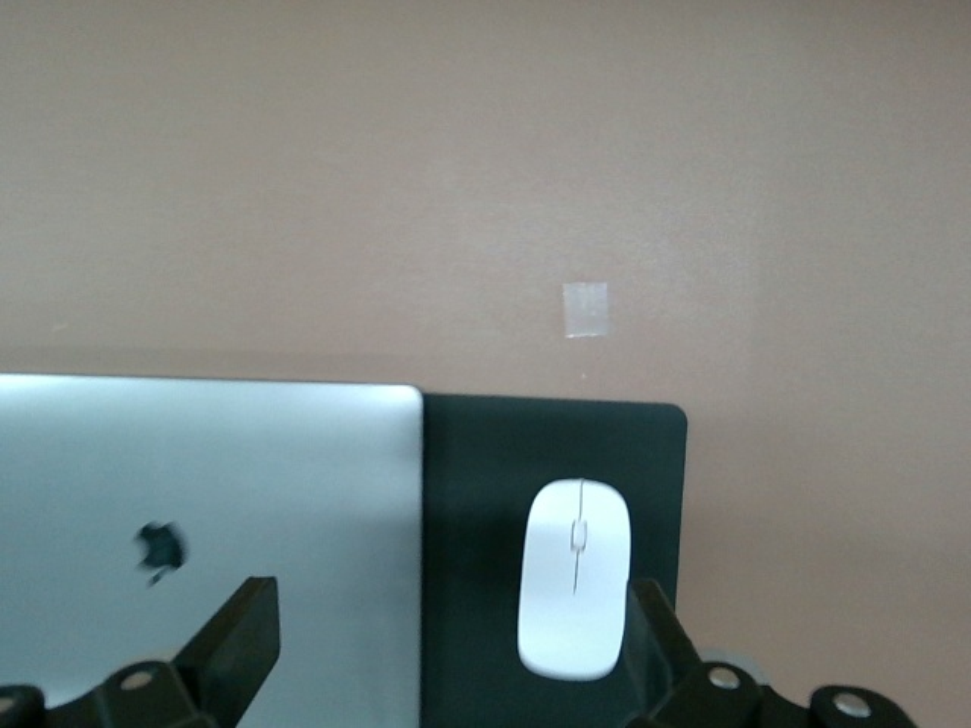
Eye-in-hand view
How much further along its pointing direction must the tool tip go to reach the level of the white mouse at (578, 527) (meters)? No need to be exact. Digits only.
0.16
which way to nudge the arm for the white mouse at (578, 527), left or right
right
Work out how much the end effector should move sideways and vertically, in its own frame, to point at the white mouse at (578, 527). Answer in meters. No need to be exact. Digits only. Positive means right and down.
0.06, 0.04
